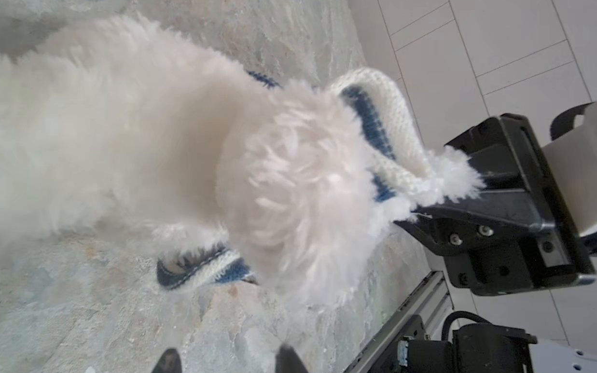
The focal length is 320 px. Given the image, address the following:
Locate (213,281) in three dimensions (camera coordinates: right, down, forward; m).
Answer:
(-0.038, 0.039, 0.137)

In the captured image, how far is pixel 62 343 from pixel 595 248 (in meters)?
0.351

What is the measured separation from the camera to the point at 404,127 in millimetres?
145

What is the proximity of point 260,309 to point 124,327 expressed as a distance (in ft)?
0.473

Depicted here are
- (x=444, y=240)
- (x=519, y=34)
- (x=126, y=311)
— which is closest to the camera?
(x=126, y=311)

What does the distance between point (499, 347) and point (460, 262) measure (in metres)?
0.275

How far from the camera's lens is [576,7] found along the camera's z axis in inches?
26.47

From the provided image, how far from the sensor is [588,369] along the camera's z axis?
0.424 metres

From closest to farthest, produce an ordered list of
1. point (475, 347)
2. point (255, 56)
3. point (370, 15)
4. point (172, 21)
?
point (172, 21), point (255, 56), point (475, 347), point (370, 15)

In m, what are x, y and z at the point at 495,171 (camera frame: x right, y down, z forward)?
(0.110, -0.008, 0.218)

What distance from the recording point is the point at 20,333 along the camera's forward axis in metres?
0.159

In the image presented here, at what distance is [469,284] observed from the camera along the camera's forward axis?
9.64 inches

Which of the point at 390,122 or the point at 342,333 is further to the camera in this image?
the point at 342,333

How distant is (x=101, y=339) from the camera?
7.69 inches

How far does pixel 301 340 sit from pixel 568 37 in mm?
686

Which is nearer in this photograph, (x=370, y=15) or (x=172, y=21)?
(x=172, y=21)

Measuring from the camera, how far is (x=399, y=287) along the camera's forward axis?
2.032ft

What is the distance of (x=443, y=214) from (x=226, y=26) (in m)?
0.319

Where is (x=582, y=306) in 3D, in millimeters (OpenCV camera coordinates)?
(493, 200, 716)

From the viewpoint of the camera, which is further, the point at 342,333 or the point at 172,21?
the point at 342,333

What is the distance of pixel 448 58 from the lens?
77.0 cm

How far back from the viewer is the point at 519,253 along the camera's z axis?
232mm

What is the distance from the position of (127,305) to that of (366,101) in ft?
0.664
